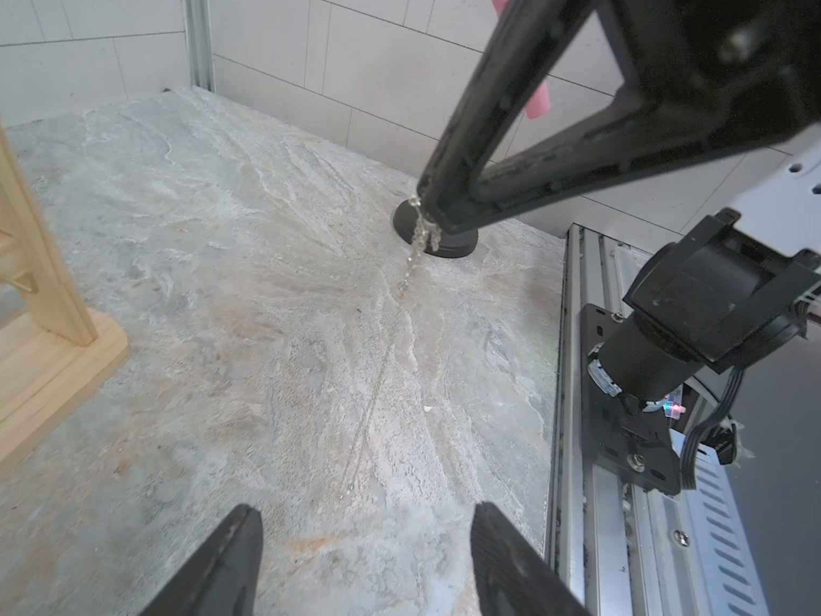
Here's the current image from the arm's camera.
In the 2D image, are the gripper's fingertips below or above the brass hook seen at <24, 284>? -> Below.
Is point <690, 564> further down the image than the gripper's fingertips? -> Yes.
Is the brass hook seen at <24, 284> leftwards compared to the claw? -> Yes.
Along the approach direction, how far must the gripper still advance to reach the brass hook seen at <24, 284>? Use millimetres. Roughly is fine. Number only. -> 127
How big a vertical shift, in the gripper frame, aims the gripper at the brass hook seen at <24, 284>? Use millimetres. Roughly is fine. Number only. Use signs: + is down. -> -8
